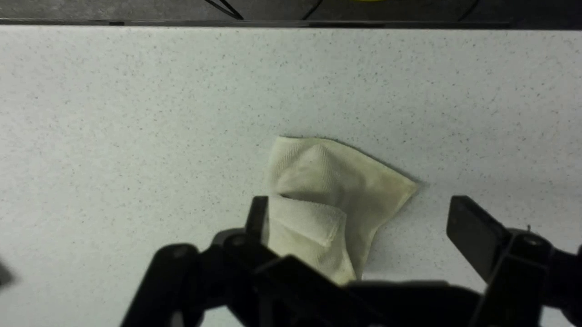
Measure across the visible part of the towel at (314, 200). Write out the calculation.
Physical size ≈ 12.8 cm
Endpoints: (266, 176), (375, 231)
Apparent size = √((375 − 266)² + (231 − 176)²) = 122 px
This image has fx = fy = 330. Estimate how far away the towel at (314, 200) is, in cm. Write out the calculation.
Distance from the camera = focal length × physical size ÷ apparent size = 330 × 12.8 ÷ 122 = 34.6 cm
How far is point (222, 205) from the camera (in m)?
0.366
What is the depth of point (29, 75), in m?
0.321
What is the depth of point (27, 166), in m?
0.367
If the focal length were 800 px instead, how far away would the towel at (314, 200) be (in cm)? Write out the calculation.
Distance from the camera = focal length × physical size ÷ apparent size = 800 × 12.8 ÷ 122 = 83.9 cm
